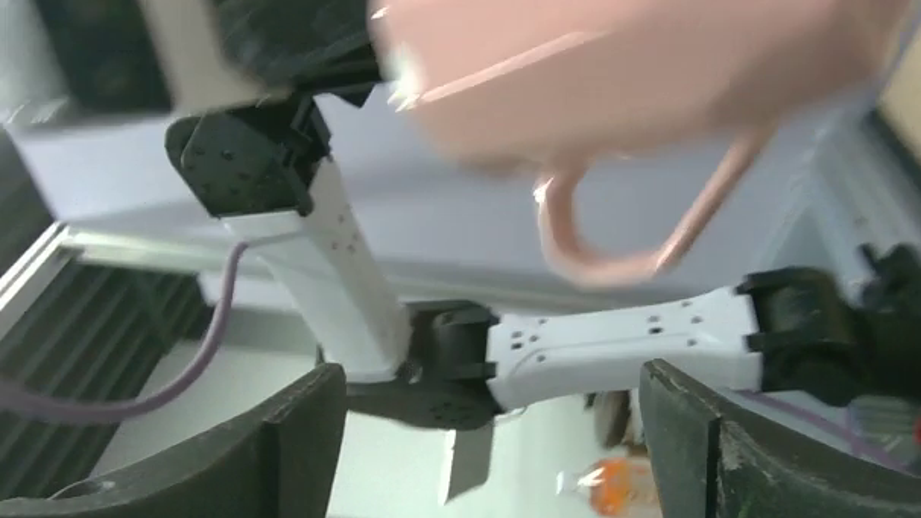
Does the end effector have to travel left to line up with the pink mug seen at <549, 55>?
no
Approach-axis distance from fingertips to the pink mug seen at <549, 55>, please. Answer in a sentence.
Projected onto the approach axis, the distance from the fingertips to the pink mug seen at <549, 55> comes to 4.5 centimetres.
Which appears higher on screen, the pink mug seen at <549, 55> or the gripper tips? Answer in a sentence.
The pink mug seen at <549, 55> is higher in the shot.
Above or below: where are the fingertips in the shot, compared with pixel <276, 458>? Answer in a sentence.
The fingertips appear above pixel <276, 458> in the shot.
